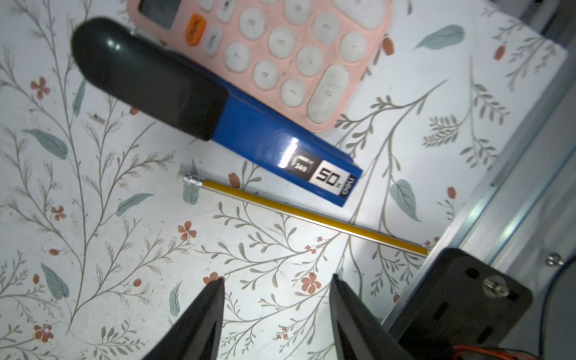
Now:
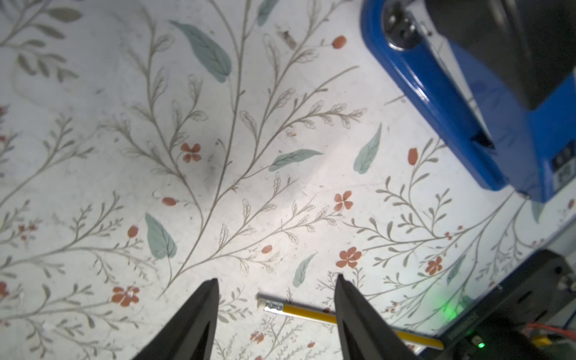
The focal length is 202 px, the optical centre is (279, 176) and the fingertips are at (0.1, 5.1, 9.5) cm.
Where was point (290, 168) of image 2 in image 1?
[132, 211]
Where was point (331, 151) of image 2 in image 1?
[159, 191]
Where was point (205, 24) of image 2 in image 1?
[43, 126]
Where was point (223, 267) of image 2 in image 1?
[107, 302]
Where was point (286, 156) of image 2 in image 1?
[125, 202]
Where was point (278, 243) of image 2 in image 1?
[145, 276]
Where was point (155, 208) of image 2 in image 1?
[46, 258]
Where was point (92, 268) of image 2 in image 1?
[17, 310]
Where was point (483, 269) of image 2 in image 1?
[374, 281]
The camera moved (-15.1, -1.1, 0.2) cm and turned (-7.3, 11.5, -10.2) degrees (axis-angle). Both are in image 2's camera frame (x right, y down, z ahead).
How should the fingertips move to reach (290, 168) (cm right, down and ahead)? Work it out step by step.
Match in image 1: (132, 211)
Lens distortion: small
With the camera's turn undone = (132, 211) rotated by (7.3, -11.5, 10.2) degrees = (57, 154)
Parallax in x = 57 - 290 = -233 px
Pixels from centre = 57 - 279 = -222 px
Depth = (focal length · move right - pixels from centre · move ahead) / parallax = (202 · (-15.1) - (-222) · 0.2) / (-233) = (-3050.2 - (-44.4)) / (-233) = -3005.8 / (-233) = 12.9 cm
Right of the camera = (x - centre x) · depth / focal length = (290 - 279) · 12.9 / 202 = 0.7 cm
Down from the camera = (y - centre y) · depth / focal length = (168 - 176) · 12.9 / 202 = -0.5 cm
From the fingertips = (right, down, depth) - fingertips = (0.7, -0.5, 12.9) - (0.1, 5.1, 9.5) = (0.6, -5.6, 3.4) cm
Would the fingertips close on that exact spot? no
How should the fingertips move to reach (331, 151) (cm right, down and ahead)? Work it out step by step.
Match in image 1: (159, 191)
Lens distortion: small
With the camera's turn undone = (159, 191) rotated by (7.3, -11.5, 10.2) degrees = (96, 136)
Parallax in x = 96 - 331 = -235 px
Pixels from centre = 96 - 279 = -183 px
Depth = (focal length · move right - pixels from centre · move ahead) / parallax = (202 · (-15.1) - (-183) · 0.2) / (-235) = (-3050.2 - (-36.6)) / (-235) = -3013.6 / (-235) = 12.8 cm
Right of the camera = (x - centre x) · depth / focal length = (331 - 279) · 12.8 / 202 = 3.3 cm
Down from the camera = (y - centre y) · depth / focal length = (151 - 176) · 12.8 / 202 = -1.6 cm
From the fingertips = (right, down, depth) - fingertips = (3.3, -1.6, 12.8) - (0.1, 5.1, 9.5) = (3.2, -6.7, 3.3) cm
Would the fingertips close on that exact spot? no
